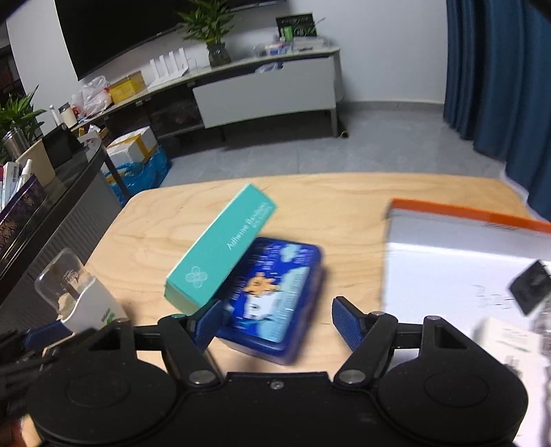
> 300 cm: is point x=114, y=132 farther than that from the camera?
No
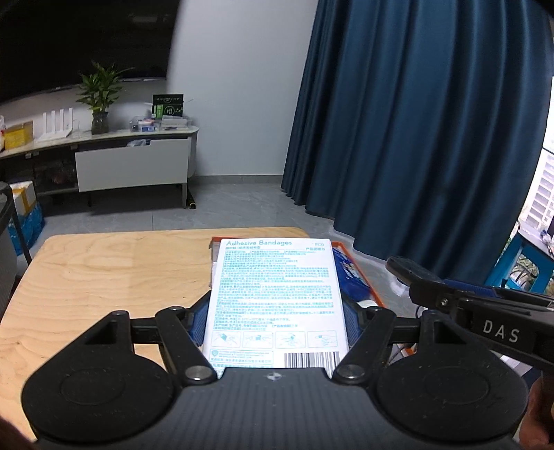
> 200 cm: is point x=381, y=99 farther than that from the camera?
No
